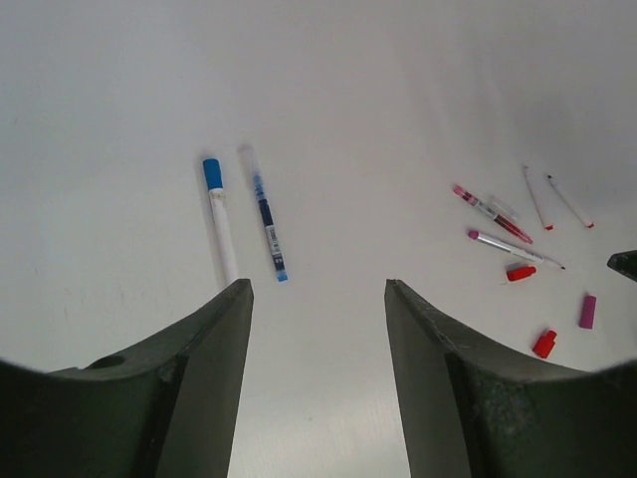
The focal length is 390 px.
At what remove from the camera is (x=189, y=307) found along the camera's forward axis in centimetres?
37.3

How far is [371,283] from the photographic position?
1.372 ft

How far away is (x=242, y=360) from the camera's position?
0.423 feet

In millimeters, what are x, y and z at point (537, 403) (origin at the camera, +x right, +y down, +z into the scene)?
(27, 20, 47)

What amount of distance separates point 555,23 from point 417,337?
62.2 centimetres

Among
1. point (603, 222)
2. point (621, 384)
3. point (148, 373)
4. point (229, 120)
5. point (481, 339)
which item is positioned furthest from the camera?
point (603, 222)

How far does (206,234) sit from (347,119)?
20.3 cm

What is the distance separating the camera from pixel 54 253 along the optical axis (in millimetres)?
354

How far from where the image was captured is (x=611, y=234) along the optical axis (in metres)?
0.500

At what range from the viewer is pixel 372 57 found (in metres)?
0.460

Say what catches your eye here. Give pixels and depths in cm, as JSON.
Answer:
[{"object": "blue cap", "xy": [212, 174], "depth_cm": 38.6}]

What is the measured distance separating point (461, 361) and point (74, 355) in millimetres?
377

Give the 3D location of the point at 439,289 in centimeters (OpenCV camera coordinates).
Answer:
(13.2, 5.6, 43.5)

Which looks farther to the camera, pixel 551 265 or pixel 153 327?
pixel 551 265

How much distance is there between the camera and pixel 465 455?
0.071 m

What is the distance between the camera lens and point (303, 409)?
38.3 centimetres

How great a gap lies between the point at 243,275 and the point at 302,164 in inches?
5.27

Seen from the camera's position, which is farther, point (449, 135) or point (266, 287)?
point (449, 135)
